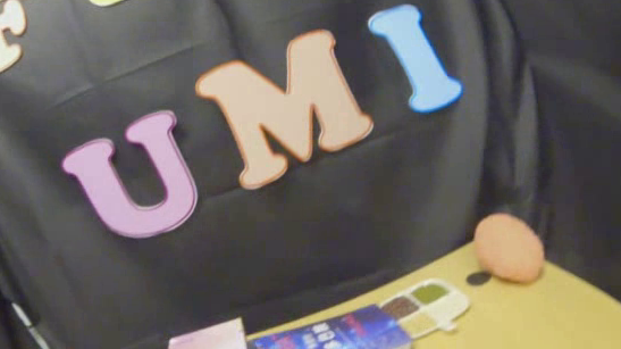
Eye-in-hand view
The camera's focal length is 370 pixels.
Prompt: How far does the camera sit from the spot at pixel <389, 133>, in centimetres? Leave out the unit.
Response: 91.6

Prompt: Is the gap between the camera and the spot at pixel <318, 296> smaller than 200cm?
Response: yep

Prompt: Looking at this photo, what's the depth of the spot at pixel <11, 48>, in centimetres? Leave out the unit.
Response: 71.6

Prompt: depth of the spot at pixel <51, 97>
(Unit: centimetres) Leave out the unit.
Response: 75.4

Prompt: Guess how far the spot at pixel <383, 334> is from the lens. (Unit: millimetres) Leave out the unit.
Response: 605

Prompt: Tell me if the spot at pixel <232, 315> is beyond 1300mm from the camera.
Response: nope

